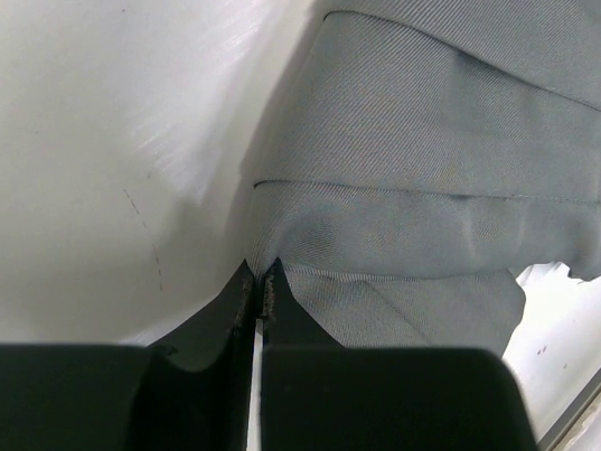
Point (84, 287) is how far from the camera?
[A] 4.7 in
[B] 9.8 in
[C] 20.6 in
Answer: [A]
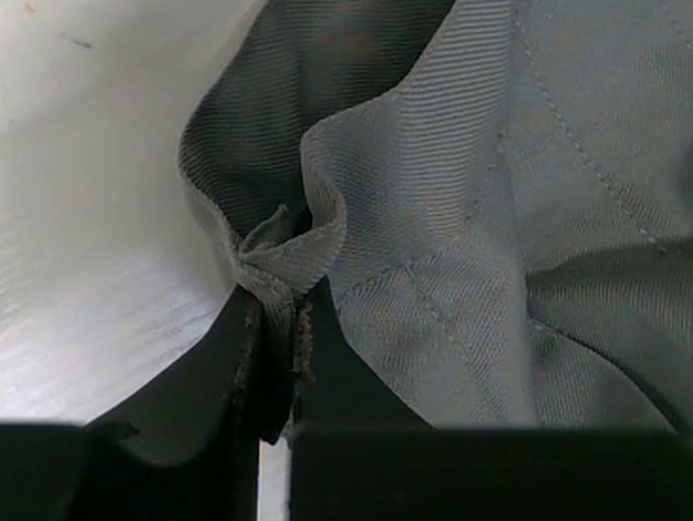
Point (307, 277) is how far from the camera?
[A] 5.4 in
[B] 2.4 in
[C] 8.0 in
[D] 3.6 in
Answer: [A]
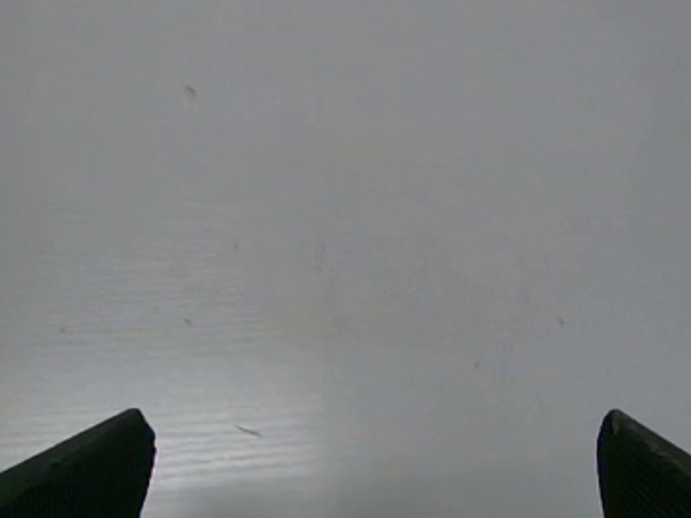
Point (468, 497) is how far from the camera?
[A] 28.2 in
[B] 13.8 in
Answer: [B]
